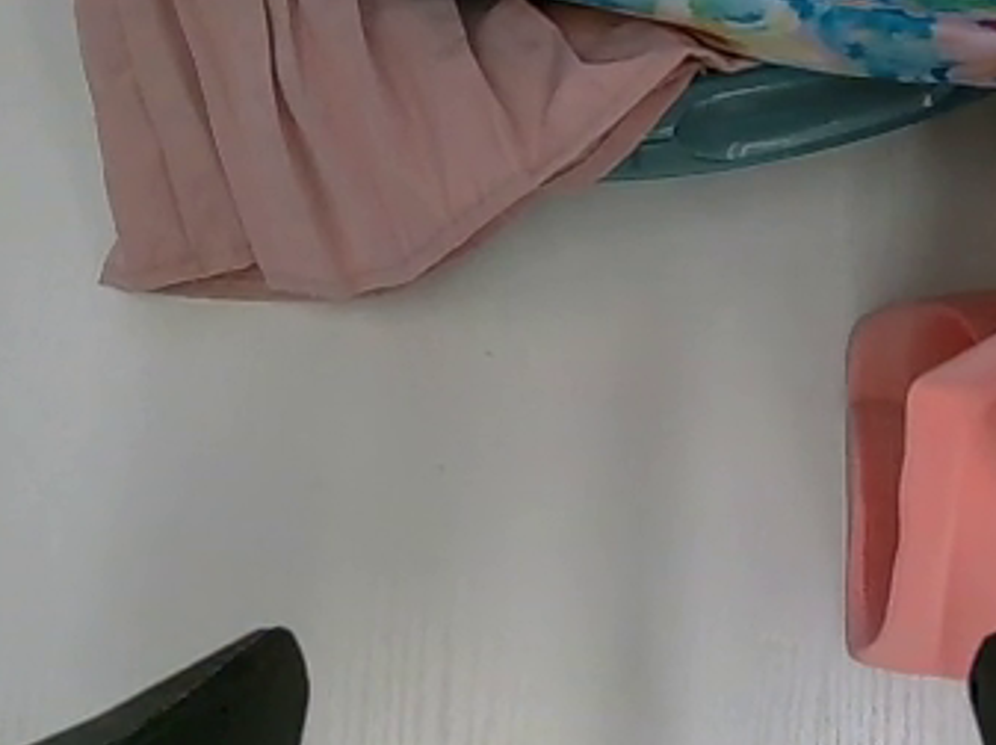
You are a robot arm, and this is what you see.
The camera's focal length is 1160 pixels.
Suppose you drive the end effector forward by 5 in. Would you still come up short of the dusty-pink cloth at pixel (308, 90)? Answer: Yes
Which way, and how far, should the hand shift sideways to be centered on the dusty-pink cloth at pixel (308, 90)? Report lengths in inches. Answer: 3.4 left
